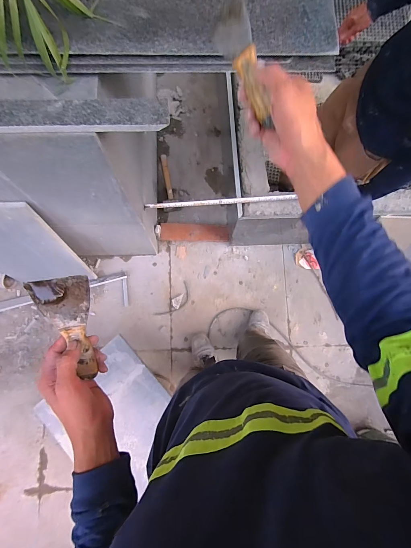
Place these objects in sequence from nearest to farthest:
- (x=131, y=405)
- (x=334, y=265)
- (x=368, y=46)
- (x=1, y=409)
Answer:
(x=334, y=265), (x=131, y=405), (x=1, y=409), (x=368, y=46)

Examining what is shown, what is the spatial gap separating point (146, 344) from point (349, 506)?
1.35m

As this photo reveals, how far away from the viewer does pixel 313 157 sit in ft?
1.09

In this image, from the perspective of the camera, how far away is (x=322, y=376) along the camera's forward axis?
1424mm

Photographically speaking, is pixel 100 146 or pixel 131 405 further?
pixel 131 405

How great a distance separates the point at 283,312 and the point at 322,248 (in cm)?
120.0

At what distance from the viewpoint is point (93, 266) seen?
1.50m

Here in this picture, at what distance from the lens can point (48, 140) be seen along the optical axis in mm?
584

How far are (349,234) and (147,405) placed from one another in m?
0.98

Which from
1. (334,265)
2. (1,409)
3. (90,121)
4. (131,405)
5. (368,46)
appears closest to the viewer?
(334,265)

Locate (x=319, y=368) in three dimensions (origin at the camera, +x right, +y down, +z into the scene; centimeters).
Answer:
(59.1, 48.9, 143.7)

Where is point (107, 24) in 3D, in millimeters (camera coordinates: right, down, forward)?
(-196, -499, 554)

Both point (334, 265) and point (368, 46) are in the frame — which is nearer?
point (334, 265)

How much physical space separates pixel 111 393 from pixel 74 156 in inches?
32.96

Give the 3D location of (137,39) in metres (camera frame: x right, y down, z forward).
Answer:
(-0.135, -0.467, 0.551)

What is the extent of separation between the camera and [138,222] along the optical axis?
103.4cm

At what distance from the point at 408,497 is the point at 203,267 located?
1.36m

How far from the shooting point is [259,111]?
376mm

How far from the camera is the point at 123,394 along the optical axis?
1.05m

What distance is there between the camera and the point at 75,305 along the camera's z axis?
1.199 feet

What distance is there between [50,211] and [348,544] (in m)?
1.05

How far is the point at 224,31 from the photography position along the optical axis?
0.38 m

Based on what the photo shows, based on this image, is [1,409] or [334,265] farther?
[1,409]
